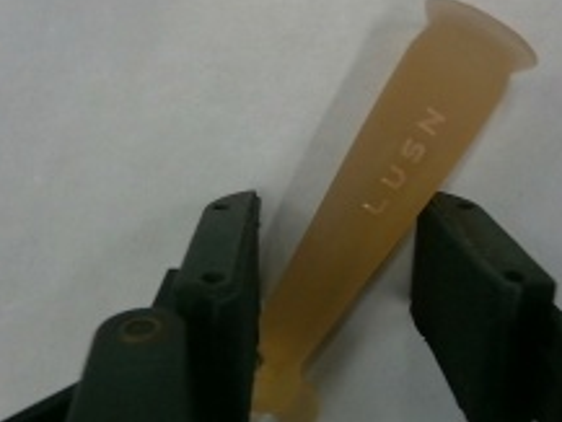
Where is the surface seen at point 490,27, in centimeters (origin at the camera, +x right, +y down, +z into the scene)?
(3.9, -3.4, 10.3)

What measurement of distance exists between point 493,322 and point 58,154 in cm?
8.5

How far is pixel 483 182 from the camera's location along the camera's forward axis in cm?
10.9

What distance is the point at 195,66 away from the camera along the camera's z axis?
10.7 cm

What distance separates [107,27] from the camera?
0.350ft

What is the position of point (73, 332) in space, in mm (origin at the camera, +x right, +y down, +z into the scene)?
(-42, 25, 115)

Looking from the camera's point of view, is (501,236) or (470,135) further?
(470,135)

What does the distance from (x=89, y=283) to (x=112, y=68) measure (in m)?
0.043

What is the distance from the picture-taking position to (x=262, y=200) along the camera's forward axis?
110mm

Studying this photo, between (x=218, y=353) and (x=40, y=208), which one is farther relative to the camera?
(x=40, y=208)

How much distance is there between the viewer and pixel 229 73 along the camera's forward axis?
107 mm

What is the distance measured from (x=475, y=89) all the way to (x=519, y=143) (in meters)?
0.016

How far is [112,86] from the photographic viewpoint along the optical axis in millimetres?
108

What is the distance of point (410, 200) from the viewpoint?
98 mm

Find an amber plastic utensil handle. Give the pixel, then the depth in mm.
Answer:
[392,169], 101 mm

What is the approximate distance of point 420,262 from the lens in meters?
0.092

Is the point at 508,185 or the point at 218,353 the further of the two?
the point at 508,185

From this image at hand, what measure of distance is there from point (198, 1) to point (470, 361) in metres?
0.079
